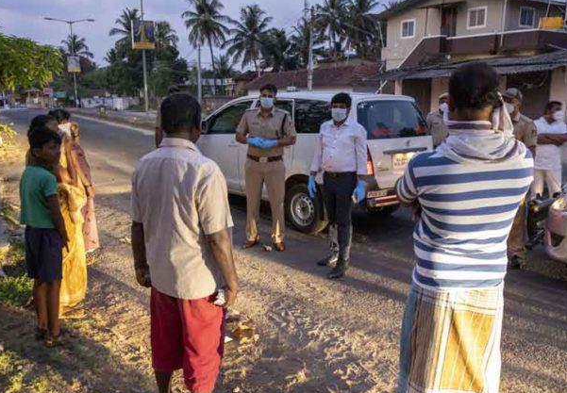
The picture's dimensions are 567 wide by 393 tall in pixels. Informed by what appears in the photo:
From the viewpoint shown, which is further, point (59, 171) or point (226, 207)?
point (59, 171)

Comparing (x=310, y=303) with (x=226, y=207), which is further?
(x=310, y=303)

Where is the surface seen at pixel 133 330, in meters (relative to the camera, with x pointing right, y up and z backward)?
(-1.18, -1.05, -3.94)

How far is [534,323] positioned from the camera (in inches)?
161

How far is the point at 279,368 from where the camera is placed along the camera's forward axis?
344cm

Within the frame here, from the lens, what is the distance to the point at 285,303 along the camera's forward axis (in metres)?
4.49

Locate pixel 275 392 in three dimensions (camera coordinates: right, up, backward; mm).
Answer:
(-53, -1232, -3147)

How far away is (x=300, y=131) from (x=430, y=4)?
2899 cm

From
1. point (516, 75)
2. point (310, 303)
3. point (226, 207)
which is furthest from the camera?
point (516, 75)

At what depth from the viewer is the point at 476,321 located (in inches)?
84.3

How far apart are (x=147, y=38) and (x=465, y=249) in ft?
127

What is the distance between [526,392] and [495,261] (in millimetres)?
1508

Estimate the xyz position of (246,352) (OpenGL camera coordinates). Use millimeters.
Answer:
(-268, -1133, -3650)

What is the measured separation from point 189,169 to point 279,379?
67.0 inches

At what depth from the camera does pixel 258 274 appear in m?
5.24

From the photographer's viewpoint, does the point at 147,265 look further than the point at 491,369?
Yes

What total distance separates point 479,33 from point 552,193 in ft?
86.4

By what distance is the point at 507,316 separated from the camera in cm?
423

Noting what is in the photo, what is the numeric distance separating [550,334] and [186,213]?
3115 mm

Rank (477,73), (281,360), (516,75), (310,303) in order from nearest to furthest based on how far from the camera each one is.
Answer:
(477,73) < (281,360) < (310,303) < (516,75)

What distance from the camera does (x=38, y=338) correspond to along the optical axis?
3718mm

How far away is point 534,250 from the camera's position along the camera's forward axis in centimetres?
600

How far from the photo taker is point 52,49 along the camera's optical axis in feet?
12.2
